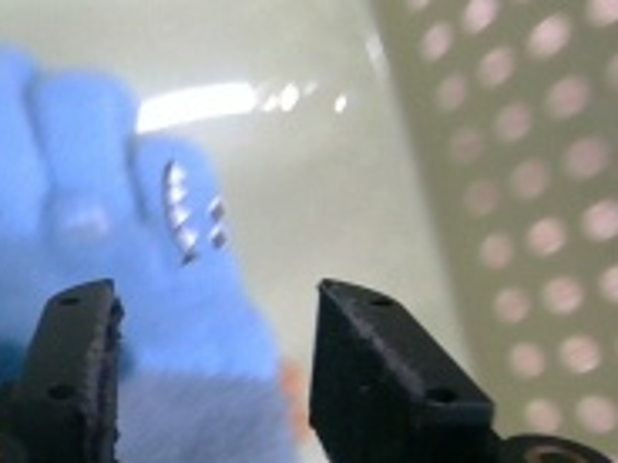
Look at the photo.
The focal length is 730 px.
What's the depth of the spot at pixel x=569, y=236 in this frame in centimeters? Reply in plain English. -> From where the picture was taken, the spot at pixel x=569, y=236 is about 19.4 centimeters away.
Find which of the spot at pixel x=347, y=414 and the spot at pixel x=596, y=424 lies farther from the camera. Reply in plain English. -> Between the spot at pixel x=347, y=414 and the spot at pixel x=596, y=424, the one lying at greater depth is the spot at pixel x=596, y=424.
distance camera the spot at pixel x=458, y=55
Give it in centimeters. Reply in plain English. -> From the viewpoint of this photo, the spot at pixel x=458, y=55 is 21.3 centimeters away.
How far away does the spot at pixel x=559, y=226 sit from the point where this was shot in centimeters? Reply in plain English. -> From the viewpoint of this photo, the spot at pixel x=559, y=226 is 19.6 centimeters away.
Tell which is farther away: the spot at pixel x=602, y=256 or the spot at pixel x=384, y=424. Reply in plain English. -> Of the pair the spot at pixel x=602, y=256 and the spot at pixel x=384, y=424, the one farther out is the spot at pixel x=602, y=256.
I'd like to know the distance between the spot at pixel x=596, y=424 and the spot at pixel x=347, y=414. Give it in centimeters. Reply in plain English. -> Straight-line distance, the spot at pixel x=596, y=424 to the spot at pixel x=347, y=414: 12.2 centimeters.
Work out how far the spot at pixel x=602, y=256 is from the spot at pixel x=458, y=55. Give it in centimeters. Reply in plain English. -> The straight-line distance between the spot at pixel x=602, y=256 and the spot at pixel x=458, y=55 is 6.6 centimeters.
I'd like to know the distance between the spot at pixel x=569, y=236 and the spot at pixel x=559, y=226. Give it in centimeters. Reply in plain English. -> The actual distance between the spot at pixel x=569, y=236 and the spot at pixel x=559, y=226 is close to 0.4 centimeters.
